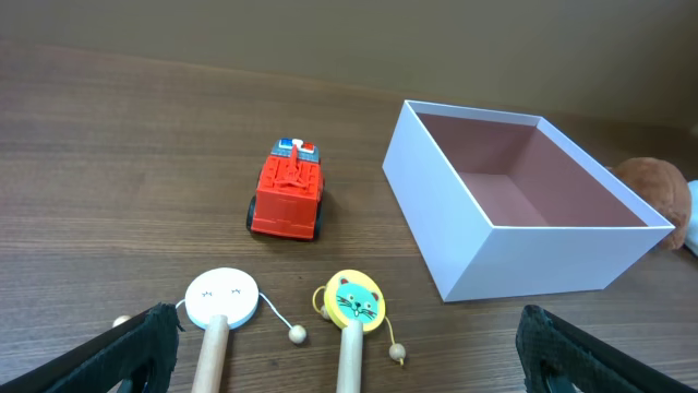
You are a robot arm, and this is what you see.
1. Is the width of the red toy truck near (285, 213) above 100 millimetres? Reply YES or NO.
NO
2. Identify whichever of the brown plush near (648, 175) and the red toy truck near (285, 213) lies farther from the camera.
The farther one is the brown plush.
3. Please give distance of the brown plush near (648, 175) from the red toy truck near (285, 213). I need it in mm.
I get 425 millimetres.
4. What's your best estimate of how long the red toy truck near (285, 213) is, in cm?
I'd guess 8 centimetres.
